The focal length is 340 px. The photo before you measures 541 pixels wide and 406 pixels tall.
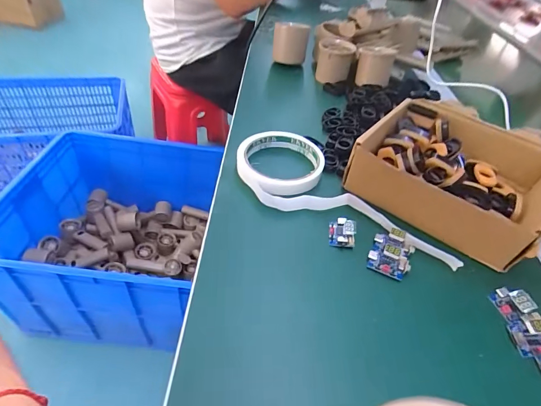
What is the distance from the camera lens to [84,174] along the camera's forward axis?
1.03 meters

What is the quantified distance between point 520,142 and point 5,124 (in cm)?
153.1

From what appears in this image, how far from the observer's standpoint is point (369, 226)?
1.026 ft

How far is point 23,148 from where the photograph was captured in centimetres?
104.6

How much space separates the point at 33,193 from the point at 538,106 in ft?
6.29

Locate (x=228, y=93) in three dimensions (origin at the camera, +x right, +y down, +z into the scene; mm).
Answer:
(-118, -306, 942)

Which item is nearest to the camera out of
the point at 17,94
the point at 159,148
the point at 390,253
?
the point at 390,253

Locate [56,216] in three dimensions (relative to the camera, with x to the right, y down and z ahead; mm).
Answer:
(-605, 39, 948)

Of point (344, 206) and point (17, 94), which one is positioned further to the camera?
point (17, 94)

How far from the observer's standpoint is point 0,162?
104.1cm

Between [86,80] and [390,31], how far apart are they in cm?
105.9

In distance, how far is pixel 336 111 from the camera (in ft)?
1.48

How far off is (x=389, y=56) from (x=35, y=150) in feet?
3.54

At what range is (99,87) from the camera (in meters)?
1.23

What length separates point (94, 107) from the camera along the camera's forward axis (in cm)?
129.6

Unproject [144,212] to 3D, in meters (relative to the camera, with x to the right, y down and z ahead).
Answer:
(-0.420, 0.031, 1.120)

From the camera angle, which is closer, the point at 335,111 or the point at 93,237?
the point at 335,111

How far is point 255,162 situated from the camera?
0.38m

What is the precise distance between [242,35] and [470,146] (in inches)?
29.23

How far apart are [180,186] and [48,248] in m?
0.39

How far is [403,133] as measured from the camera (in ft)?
1.20

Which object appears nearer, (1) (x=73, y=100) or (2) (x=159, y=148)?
(2) (x=159, y=148)

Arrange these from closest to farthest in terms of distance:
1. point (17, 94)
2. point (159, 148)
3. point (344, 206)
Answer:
point (344, 206)
point (159, 148)
point (17, 94)
